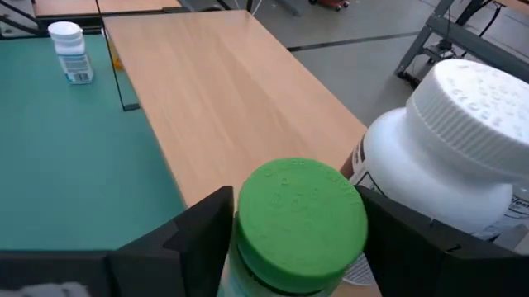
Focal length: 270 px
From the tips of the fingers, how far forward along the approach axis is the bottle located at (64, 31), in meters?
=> That'd be 0.323 meters.
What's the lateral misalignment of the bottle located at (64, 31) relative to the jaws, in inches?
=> Looks like 11.9 inches left.
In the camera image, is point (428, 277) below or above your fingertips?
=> In the camera image, point (428, 277) is below the fingertips.
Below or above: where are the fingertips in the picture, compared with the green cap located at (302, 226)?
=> In the picture, the fingertips are above the green cap located at (302, 226).
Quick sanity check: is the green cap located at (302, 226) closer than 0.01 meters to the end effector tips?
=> nope
